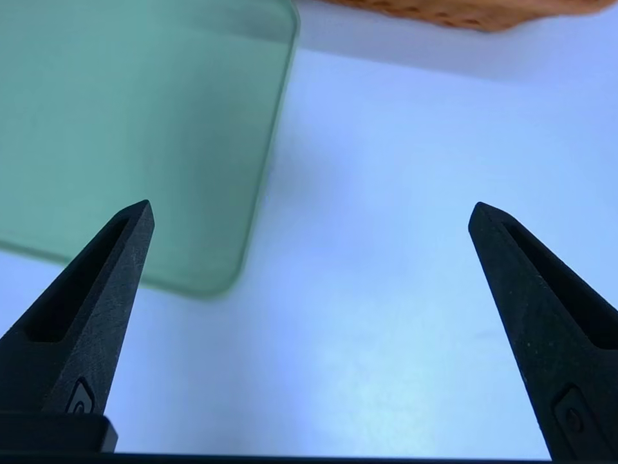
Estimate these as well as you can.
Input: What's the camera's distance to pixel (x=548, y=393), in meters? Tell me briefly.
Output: From the viewpoint of this photo, pixel (x=548, y=393) is 0.086 meters away.
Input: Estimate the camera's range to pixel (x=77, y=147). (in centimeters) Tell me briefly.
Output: The distance from the camera to pixel (x=77, y=147) is 34.7 centimeters.
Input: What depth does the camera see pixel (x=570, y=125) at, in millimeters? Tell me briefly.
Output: Pixel (x=570, y=125) appears at a camera distance of 356 millimeters.
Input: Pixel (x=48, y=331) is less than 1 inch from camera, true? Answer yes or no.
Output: no
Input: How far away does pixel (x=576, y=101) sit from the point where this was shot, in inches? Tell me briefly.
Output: In this image, the depth of pixel (x=576, y=101) is roughly 14.1 inches.
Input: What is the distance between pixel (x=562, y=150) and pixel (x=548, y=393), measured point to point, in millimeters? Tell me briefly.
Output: The straight-line distance between pixel (x=562, y=150) and pixel (x=548, y=393) is 326 millimeters.
